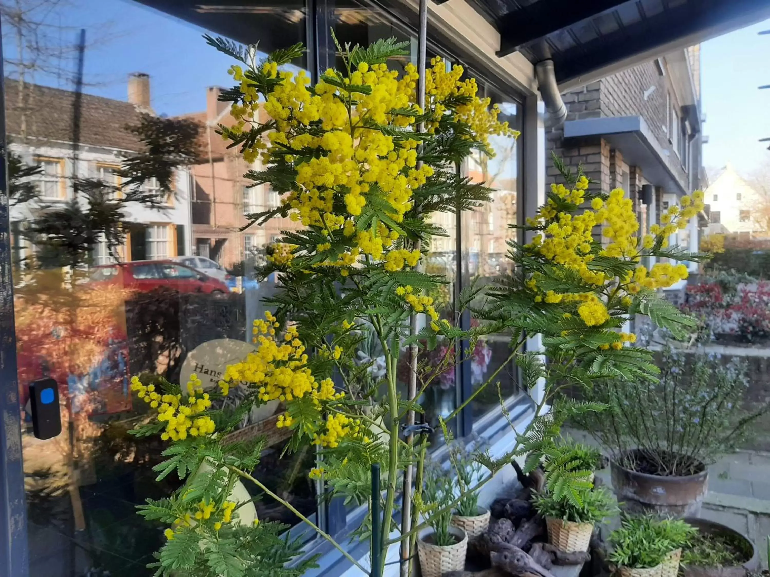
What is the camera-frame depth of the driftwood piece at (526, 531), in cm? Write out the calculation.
Opposite edges: (509, 543), (542, 517)
True size across the line of sight ≈ 18.6 cm
Apparent size = √((542 − 509)² + (543 − 517)²) = 42 px
Focal length ≈ 520 px
Distance from the camera = focal length × true size / apparent size = 520 × 18.6 / 42 = 230.3 cm
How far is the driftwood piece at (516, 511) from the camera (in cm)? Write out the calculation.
Opposite edges: (503, 512), (532, 512)
True size across the line of sight ≈ 13.9 cm
Apparent size = 532 − 503 = 29 px
Distance from the camera = focal length × true size / apparent size = 520 × 13.9 / 29 = 249.2 cm
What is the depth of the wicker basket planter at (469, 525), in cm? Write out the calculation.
Opposite edges: (452, 521), (489, 521)
True size across the line of sight ≈ 16.0 cm
Apparent size = 489 − 452 = 37 px
Distance from the camera = focal length × true size / apparent size = 520 × 16.0 / 37 = 224.9 cm
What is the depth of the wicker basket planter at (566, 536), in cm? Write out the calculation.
Opposite edges: (546, 528), (593, 528)
True size across the line of sight ≈ 20.2 cm
Apparent size = 593 − 546 = 47 px
Distance from the camera = focal length × true size / apparent size = 520 × 20.2 / 47 = 223.5 cm
